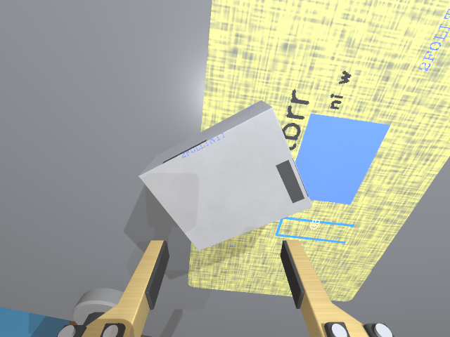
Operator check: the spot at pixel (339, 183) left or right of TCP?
Right, judging by the image.
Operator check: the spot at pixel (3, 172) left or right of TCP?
Left, judging by the image.
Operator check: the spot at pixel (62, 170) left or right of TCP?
Left, judging by the image.
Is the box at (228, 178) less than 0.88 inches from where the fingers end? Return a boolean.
false
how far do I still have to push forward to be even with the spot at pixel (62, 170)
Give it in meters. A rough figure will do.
Roughly 0.10 meters.
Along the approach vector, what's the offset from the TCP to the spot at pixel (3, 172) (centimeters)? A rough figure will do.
Around 10 centimeters to go.
